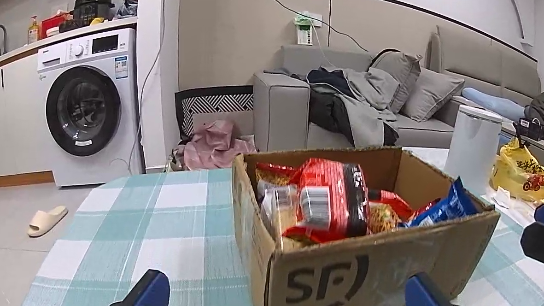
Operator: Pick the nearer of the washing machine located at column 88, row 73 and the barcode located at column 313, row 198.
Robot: barcode
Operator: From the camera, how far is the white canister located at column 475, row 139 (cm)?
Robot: 73.9
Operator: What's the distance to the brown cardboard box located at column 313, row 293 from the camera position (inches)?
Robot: 7.9
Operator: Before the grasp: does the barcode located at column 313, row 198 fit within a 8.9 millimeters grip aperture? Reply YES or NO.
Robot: NO
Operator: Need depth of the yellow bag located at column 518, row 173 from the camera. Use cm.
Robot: 78.5
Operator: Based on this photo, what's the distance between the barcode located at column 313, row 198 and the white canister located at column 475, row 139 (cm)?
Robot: 79.3
